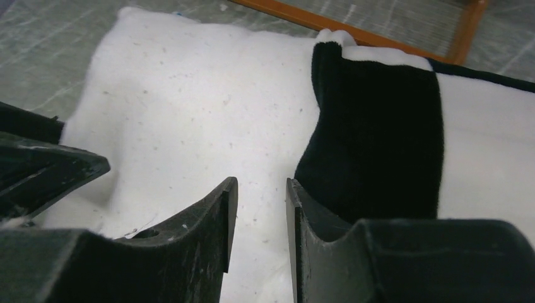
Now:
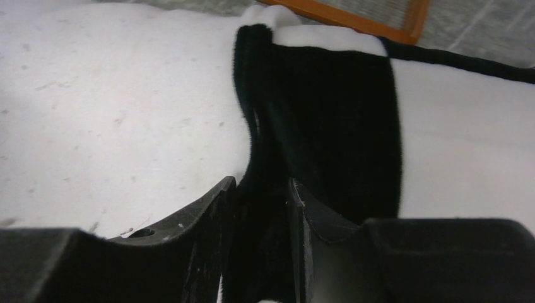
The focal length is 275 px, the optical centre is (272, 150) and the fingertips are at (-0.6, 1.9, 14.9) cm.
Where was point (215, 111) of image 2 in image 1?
[296, 100]
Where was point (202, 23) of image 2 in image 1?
[288, 40]
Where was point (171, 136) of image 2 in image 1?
[263, 116]
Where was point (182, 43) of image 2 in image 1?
[274, 52]
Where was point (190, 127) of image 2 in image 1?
[277, 110]
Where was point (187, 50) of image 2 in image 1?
[277, 57]
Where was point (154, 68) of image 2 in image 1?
[254, 67]
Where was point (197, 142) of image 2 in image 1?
[281, 122]
